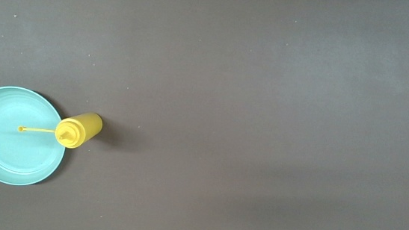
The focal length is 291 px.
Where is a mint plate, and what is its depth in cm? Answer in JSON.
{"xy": [12, 136], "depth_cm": 58.7}
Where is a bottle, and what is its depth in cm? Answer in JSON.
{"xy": [79, 130], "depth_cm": 44.1}
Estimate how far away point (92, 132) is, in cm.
50.3
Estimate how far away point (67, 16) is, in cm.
55.4
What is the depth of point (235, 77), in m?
0.58
